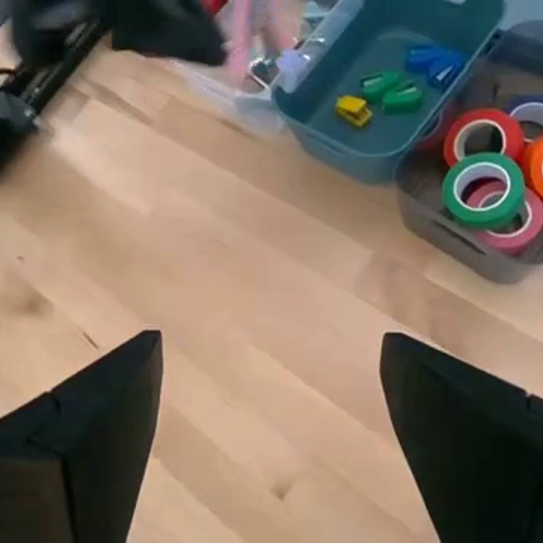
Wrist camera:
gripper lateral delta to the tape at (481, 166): Right: 20 centimeters
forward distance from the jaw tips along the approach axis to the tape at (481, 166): 32 centimeters
